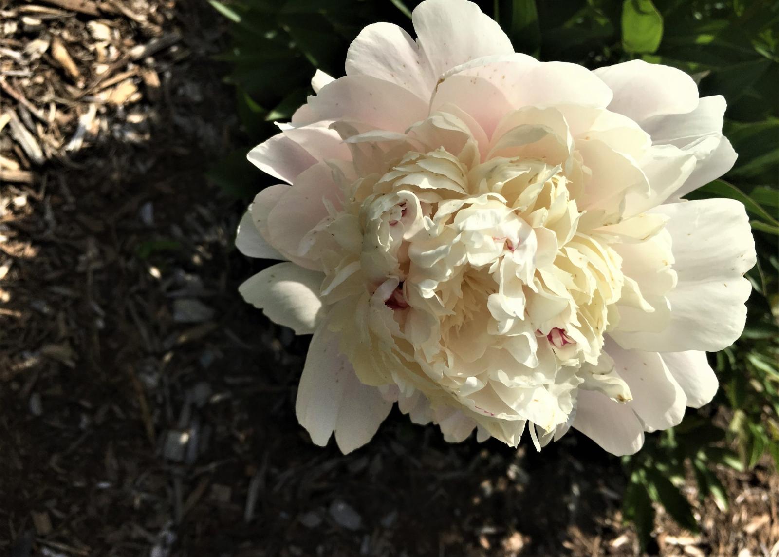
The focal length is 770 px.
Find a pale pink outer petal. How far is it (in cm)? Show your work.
Position in the image: (528, 83)
Endpoints: (444, 76), (611, 90)
Size in the image = √((611 − 444)² + (90 − 76)²) = 168 px
Real size ≈ 6.0 cm
Depth = focal length × real size ÷ size in the image = 770 × 6.0 ÷ 168 = 27.5 cm
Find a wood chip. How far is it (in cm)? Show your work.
Position in the image: (26, 140)
Endpoints: (9, 112), (41, 163)
Size in the image = √((41 − 9)² + (163 − 112)²) = 60 px
Real size ≈ 4.3 cm
Depth = focal length × real size ÷ size in the image = 770 × 4.3 ÷ 60 = 55.2 cm
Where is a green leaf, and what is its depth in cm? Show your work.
Position in the image: (639, 509)
Endpoints: (633, 472), (645, 550)
Size in the image = √((645 − 633)² + (550 − 472)²) = 79 px
Real size ≈ 4.9 cm
Depth = focal length × real size ÷ size in the image = 770 × 4.9 ÷ 79 = 47.8 cm
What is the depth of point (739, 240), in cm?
29.1
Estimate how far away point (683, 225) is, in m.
0.29
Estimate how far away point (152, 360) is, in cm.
53.7
